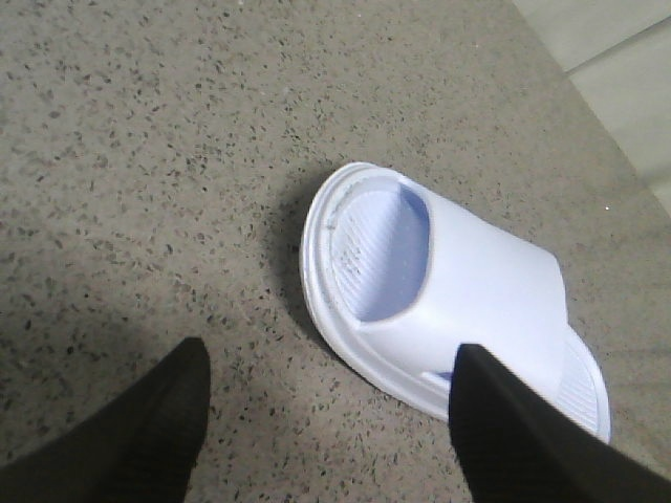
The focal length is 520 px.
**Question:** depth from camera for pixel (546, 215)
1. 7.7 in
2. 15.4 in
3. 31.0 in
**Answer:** 2

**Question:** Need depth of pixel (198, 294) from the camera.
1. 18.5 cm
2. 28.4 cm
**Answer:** 1

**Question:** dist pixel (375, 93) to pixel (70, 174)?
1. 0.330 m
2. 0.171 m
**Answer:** 2

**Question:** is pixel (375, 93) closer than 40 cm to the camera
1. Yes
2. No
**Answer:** 1

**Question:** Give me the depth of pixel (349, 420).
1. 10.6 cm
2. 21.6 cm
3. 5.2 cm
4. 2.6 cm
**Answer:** 2

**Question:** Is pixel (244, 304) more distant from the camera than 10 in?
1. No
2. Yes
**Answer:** 1

